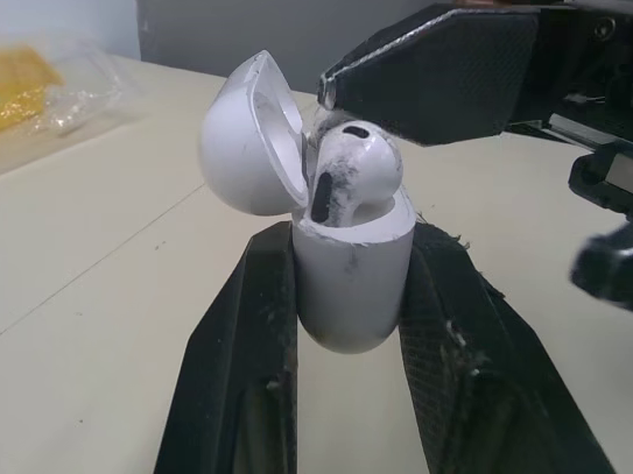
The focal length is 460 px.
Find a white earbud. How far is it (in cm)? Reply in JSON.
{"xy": [359, 162], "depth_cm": 6.6}
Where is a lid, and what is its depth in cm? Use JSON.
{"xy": [251, 135], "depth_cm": 6.6}
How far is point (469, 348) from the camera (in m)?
0.060
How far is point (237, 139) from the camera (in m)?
0.067
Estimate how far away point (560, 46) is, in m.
0.103
